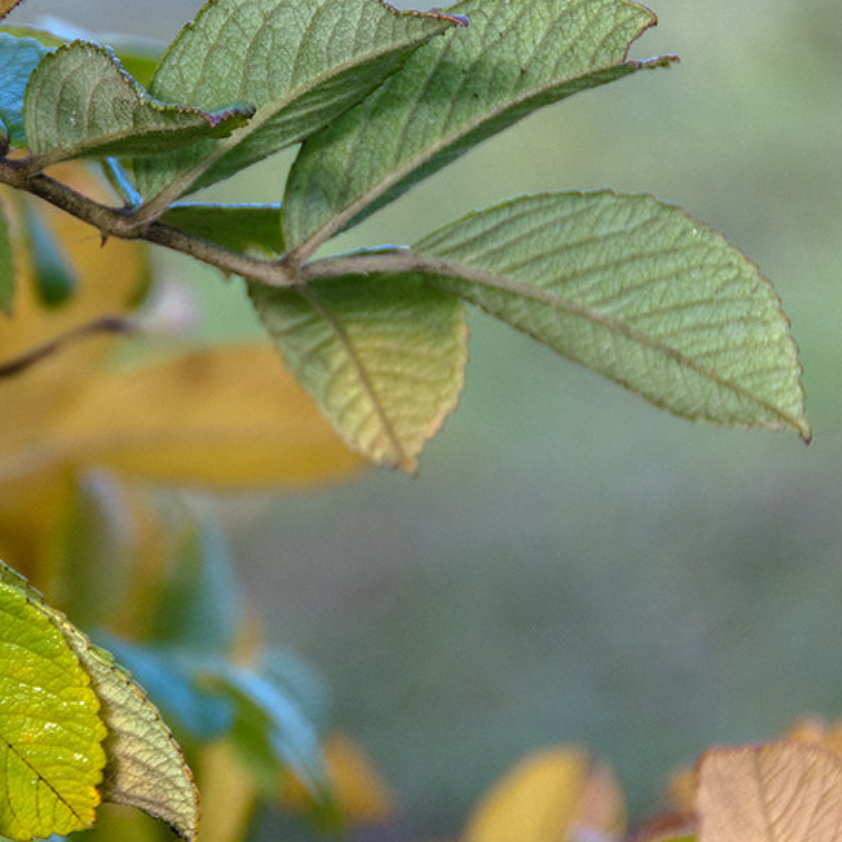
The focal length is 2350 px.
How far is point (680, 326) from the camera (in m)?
0.182
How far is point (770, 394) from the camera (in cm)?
17.8
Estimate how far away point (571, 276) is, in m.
0.185
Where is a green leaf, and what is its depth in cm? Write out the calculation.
Location: (633, 299)
Edges: (454, 222), (799, 378)
Span in pixels = √((799 - 454)² + (378 - 222)²) = 379 px
True span ≈ 2.9 cm
Distance = focal length · true span / span in pixels = 2350 · 2.9 / 379 = 18.0 cm
